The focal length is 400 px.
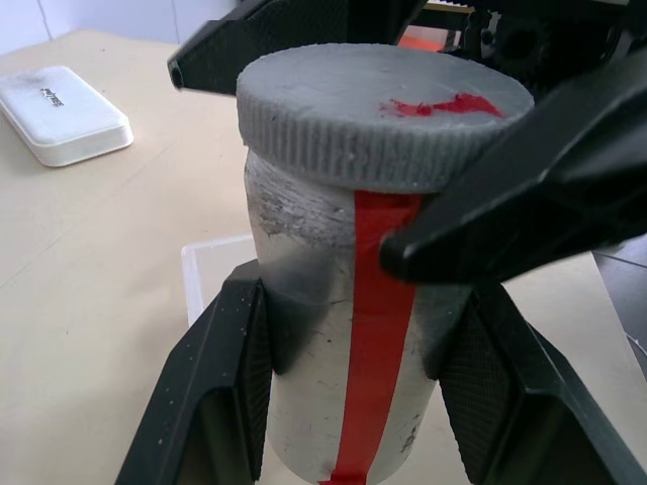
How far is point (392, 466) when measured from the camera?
0.311ft

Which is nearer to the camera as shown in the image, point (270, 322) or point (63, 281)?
point (270, 322)

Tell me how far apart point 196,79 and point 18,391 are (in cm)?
20.1

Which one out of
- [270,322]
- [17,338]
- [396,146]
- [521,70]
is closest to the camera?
[396,146]

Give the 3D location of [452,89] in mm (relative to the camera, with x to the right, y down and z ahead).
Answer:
(21, -25, 65)

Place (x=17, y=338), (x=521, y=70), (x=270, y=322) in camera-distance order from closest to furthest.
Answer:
(x=270, y=322)
(x=521, y=70)
(x=17, y=338)

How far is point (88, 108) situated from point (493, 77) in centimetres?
43.3

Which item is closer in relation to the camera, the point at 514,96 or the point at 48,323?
the point at 514,96

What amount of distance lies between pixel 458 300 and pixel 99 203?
32.8 centimetres

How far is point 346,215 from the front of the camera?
0.188 ft

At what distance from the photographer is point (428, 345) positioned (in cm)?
7.1

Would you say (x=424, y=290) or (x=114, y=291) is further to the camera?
(x=114, y=291)

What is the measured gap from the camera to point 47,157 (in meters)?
0.347

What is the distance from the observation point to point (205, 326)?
0.067m

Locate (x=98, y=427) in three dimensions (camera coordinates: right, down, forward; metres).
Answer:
(-0.105, 0.087, 0.185)

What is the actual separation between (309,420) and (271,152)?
0.187 ft

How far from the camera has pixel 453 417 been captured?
78mm

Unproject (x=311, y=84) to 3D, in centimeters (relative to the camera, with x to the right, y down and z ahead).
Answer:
(-0.1, -2.5, 6.2)

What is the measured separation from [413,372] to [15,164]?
0.429 metres

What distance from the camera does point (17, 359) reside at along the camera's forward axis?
0.212m

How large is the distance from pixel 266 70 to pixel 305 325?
4.4 centimetres

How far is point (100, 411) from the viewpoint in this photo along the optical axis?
0.627 feet

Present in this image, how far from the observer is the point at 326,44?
83 mm
